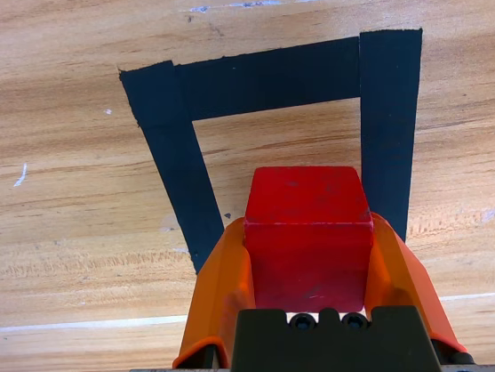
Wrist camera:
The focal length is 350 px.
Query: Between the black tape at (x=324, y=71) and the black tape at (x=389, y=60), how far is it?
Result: Approximately 2.2 centimeters.
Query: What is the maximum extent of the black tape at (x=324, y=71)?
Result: Approximately 6.1 centimeters.
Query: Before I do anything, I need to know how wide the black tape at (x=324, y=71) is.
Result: Approximately 1.9 centimeters.
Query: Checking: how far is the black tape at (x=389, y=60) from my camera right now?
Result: Approximately 11.6 centimeters.
